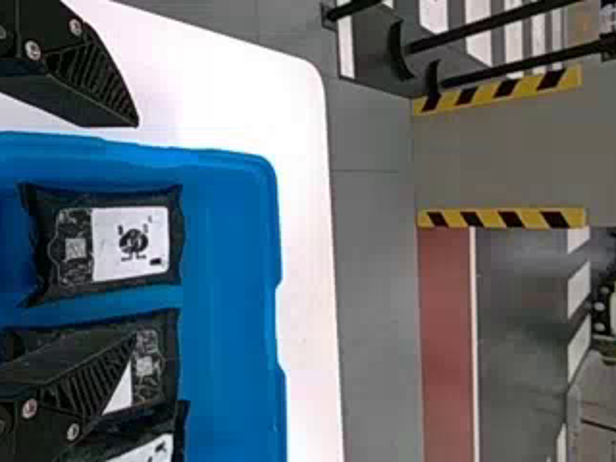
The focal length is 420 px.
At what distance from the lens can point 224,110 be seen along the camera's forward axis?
1.430 feet

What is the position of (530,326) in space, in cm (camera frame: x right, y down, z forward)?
(229.2, 98.8, 443.4)

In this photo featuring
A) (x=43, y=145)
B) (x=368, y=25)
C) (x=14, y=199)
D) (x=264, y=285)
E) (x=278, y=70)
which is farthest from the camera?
(x=368, y=25)

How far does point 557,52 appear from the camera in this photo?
218.0 cm

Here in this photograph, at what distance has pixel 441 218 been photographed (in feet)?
7.678

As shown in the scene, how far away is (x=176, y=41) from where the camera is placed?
1.289 ft

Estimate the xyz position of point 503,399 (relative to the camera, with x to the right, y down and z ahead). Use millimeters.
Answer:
(1701, 1477, 3732)

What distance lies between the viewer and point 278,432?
390mm

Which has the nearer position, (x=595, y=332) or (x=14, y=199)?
(x=14, y=199)

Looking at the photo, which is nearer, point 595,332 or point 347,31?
point 347,31

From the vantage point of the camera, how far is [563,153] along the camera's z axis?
193.1 cm

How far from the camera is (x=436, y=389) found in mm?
2669

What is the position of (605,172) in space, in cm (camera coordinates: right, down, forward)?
(126.4, -25.1, 183.8)

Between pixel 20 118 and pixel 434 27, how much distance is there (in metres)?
2.826

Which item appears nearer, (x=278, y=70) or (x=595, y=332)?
(x=278, y=70)

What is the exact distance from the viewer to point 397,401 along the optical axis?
7.442ft

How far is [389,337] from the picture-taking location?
2.207m

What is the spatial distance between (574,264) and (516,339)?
3.174 m

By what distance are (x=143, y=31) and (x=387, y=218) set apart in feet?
6.280

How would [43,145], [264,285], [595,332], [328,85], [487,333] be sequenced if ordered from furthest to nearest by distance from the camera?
[595,332], [487,333], [328,85], [264,285], [43,145]

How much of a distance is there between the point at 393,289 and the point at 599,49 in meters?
1.520

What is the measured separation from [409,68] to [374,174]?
691 millimetres

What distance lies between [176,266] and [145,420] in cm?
12.8
